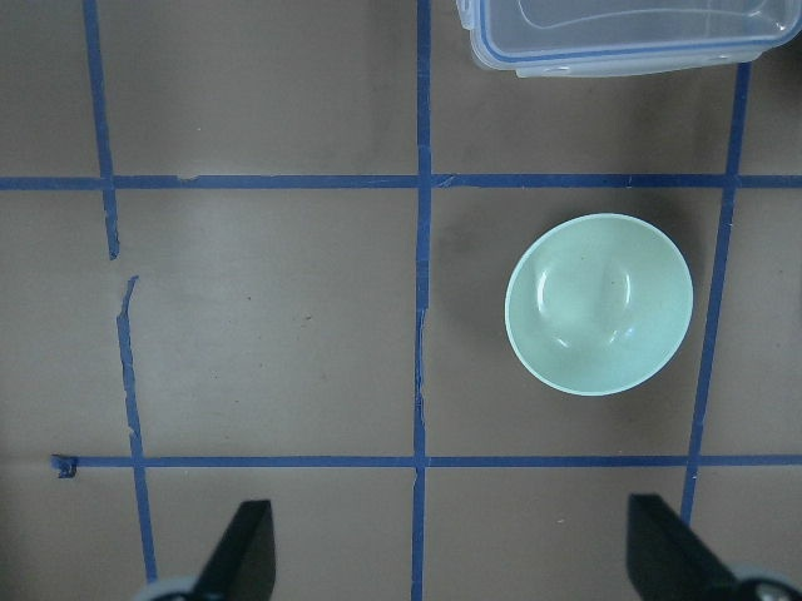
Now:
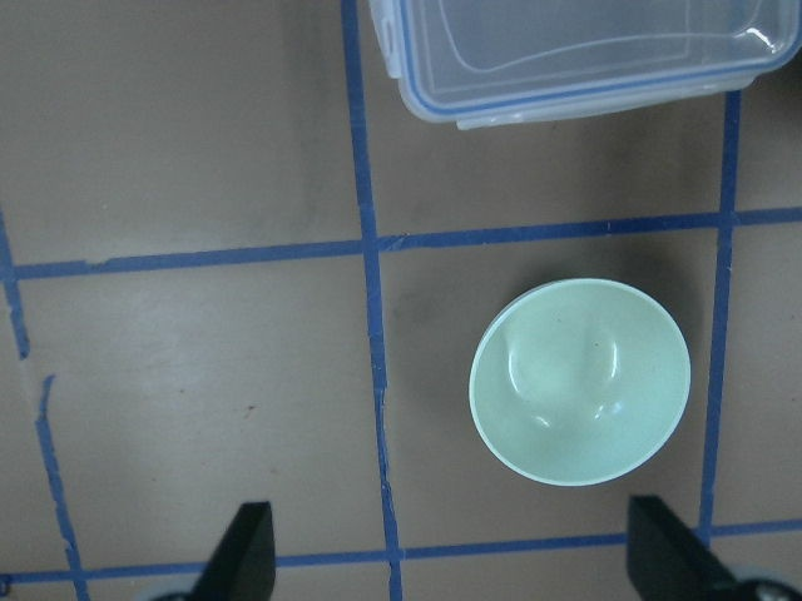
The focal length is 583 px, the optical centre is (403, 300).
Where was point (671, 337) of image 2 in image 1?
[678, 272]
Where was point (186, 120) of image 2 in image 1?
[277, 60]
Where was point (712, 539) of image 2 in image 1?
[700, 466]
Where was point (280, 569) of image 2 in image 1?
[319, 468]
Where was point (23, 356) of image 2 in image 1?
[113, 256]
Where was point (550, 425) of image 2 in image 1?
[570, 346]
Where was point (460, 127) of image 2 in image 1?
[519, 74]
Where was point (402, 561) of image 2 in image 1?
[427, 468]
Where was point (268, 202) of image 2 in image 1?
[341, 136]
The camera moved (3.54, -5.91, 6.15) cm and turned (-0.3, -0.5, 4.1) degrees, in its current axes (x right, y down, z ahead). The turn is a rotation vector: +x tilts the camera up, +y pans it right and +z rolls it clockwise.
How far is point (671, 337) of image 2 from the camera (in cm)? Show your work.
In image 1: (678, 272)
Lens distortion: small
With the camera's turn undone = (678, 272) rotated by (0.3, 0.5, -4.1) degrees = (682, 249)
Disparity in y = 249 − 337 = -88 px
Pixels from centre = 249 − 300 = -51 px
Depth = (focal length × move down − pixels from centre × move ahead) / disparity = (583 × (-5.91) − (-51) × 6.15) / (-88) = (-3445.53 − (-313.65)) / (-88) = -3131.88 / (-88) = 35.6 cm
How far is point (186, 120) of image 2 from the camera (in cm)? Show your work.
In image 1: (277, 60)
Lens distortion: small
With the camera's turn undone = (277, 60) rotated by (0.3, 0.5, -4.1) degrees = (265, 66)
Disparity in x = 265 − 186 = 79 px
Pixels from centre = 265 − 403 = -138 px
Depth = (focal length × move right − pixels from centre × move ahead) / disparity = (583 × 3.54 − (-138) × 6.15) / 79 = (2063.82 − (-848.7)) / 79 = 2912.52 / 79 = 36.9 cm
